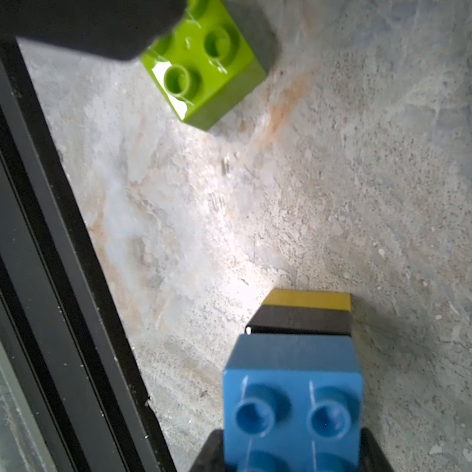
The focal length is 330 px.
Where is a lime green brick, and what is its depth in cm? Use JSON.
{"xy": [204, 66], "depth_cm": 10.2}
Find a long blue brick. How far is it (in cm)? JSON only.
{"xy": [291, 378], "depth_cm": 7.6}
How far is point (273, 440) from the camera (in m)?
0.08
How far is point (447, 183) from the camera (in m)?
0.11
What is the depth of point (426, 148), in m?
0.11
